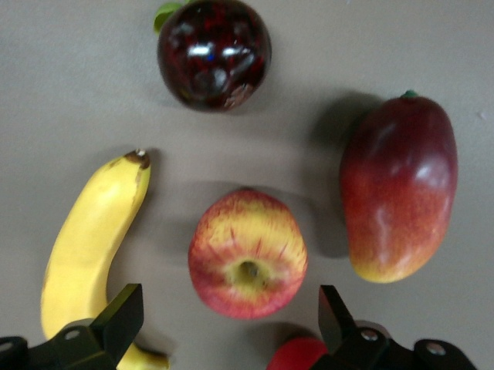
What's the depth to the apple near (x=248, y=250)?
16.1 centimetres
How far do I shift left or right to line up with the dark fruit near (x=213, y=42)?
left 0.7 centimetres
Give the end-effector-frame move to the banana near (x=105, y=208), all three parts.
left 7.8 centimetres, up 4.8 centimetres and forward 2.3 centimetres
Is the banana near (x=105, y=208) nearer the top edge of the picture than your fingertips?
yes
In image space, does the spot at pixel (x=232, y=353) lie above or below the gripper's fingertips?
below
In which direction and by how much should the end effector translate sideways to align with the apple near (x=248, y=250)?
right 1.0 centimetres
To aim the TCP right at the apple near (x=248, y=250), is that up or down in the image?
up
